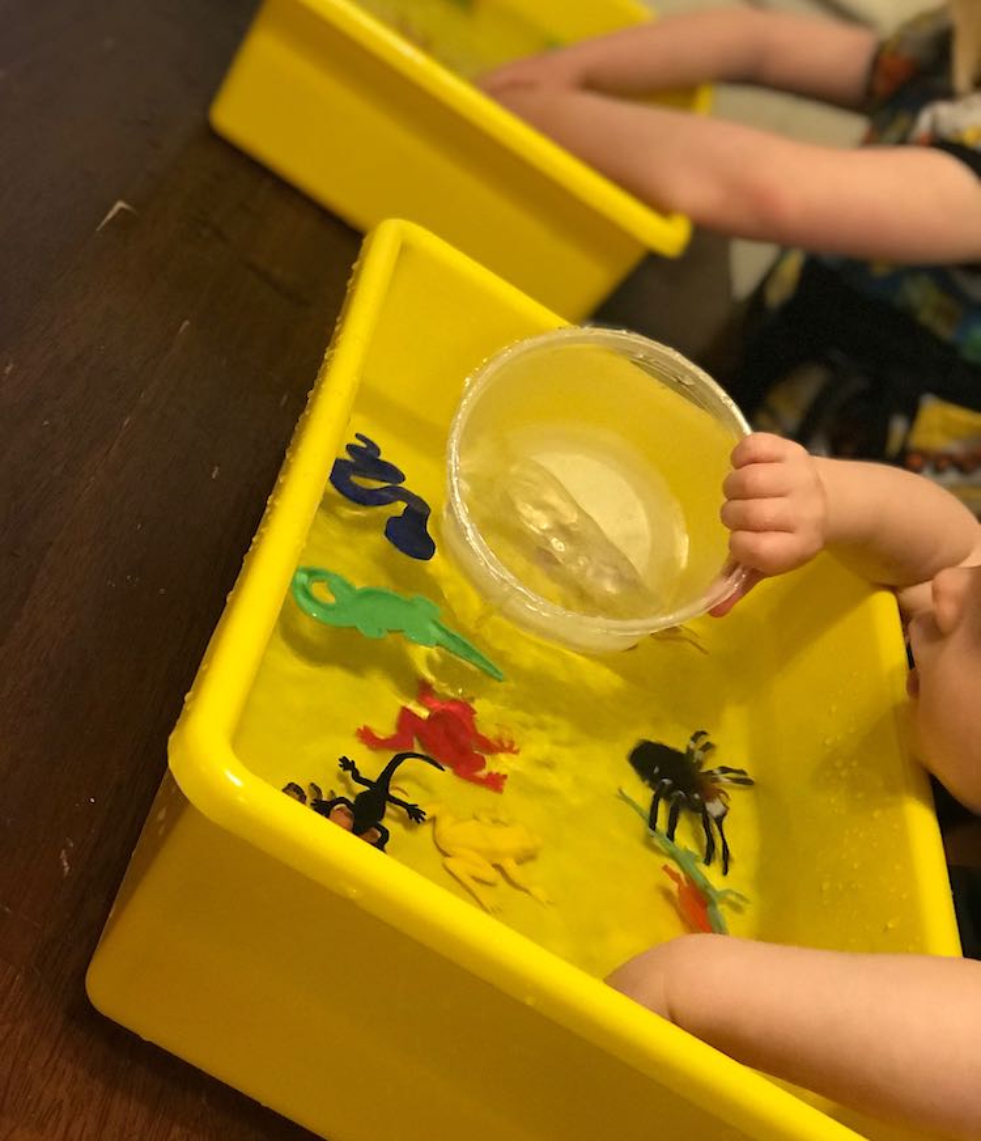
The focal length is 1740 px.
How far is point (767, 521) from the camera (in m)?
0.631
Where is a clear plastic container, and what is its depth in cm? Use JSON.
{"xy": [593, 487], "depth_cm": 70.1}
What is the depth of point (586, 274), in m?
0.814
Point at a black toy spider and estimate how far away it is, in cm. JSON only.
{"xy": [688, 787], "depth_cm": 67.0}
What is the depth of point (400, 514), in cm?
67.9
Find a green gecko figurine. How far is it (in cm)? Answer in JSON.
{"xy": [382, 614], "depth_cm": 63.9}
